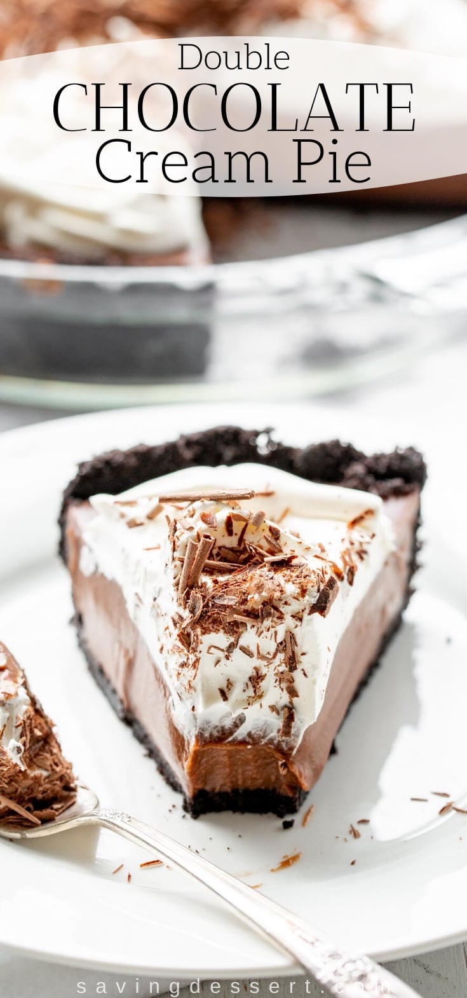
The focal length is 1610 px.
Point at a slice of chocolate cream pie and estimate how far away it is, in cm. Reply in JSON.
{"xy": [241, 601], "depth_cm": 35.4}
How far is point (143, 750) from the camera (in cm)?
40.1
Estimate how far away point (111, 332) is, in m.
0.56
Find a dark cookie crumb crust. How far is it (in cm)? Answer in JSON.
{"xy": [236, 453], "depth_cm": 44.2}
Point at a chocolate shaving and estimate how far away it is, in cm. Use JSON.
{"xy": [208, 495], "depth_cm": 37.5}
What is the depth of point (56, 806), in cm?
36.4
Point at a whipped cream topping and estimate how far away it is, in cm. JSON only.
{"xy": [241, 590], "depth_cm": 35.4}
